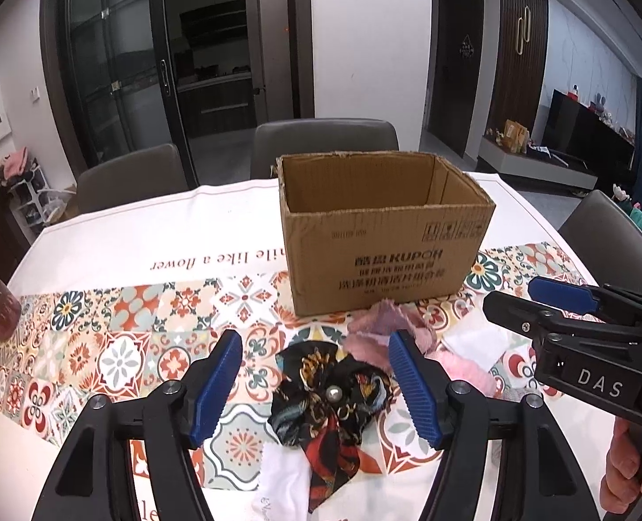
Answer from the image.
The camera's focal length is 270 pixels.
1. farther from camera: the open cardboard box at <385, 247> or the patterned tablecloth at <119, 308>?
patterned tablecloth
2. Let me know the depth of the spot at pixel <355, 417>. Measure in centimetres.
21
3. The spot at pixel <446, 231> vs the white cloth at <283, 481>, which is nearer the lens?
white cloth at <283, 481>
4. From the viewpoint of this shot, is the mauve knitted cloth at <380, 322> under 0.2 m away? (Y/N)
N.
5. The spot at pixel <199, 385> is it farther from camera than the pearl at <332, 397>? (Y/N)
N.
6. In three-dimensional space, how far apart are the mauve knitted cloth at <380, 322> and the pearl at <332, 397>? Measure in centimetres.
9
